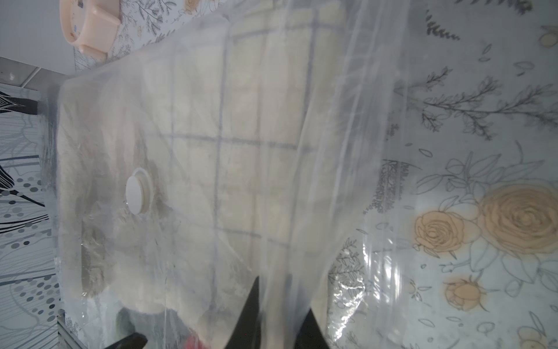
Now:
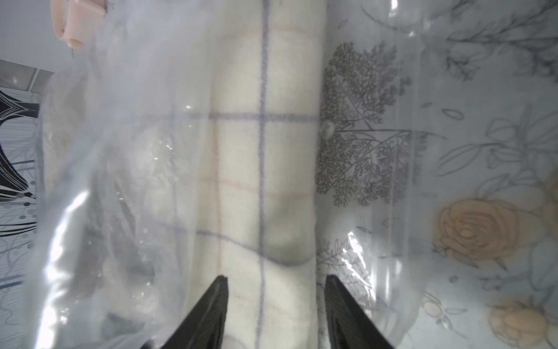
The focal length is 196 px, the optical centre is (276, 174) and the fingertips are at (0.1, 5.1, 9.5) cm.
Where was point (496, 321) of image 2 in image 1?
[449, 293]
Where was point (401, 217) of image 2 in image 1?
[389, 222]
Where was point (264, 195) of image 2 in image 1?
[297, 203]
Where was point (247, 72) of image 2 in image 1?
[290, 116]
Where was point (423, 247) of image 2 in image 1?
[404, 244]
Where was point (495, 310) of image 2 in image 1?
[448, 286]
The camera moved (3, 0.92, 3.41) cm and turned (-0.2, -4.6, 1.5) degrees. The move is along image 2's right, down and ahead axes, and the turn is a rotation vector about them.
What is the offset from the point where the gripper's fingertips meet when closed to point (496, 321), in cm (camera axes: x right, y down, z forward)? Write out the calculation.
Same point in image 1: (449, 293)
Lens distortion: small
Without the rotation = (449, 293) rotated by (0.2, 4.6, -1.5) degrees = (482, 296)
Shift in y = 296 − 321 = -25 px
Pixels from centre = 296 − 174 = 122 px
Depth = (focal length × move down − pixels from centre × move ahead) ÷ shift = (196 × 0.92 − 122 × 3.41) ÷ (-25) = (180.32 − 416.02) ÷ (-25) = -235.7 ÷ (-25) = 9.4 cm
Right of the camera ≈ 10.7 cm
Down from the camera ≈ 6.6 cm
Offset = (right, down, depth) − fingertips = (10.7, 6.6, 9.4) − (0.1, 5.1, 9.5) = (10.6, 1.5, -0.1) cm
Is that point where the fingertips would close? no
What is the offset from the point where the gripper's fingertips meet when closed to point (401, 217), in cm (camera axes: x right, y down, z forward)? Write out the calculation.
Same point in image 1: (389, 222)
Lens distortion: small
Without the rotation = (389, 222) rotated by (0.2, 4.6, -1.5) degrees = (412, 220)
Shift in x = 412 − 401 = 11 px
Pixels from centre = 412 − 276 = 136 px
Depth = (focal length × move right − pixels from centre × move ahead) ÷ shift = (196 × 3 − 136 × 3.41) ÷ 11 = (588 − 463.76) ÷ 11 = 124.24 ÷ 11 = 11.3 cm
Right of the camera ≈ 7.3 cm
Down from the camera ≈ 2.3 cm
Offset = (right, down, depth) − fingertips = (7.3, 2.3, 11.3) − (0.1, 5.1, 9.5) = (7.2, -2.8, 1.8) cm
Is that point where the fingertips would close? no
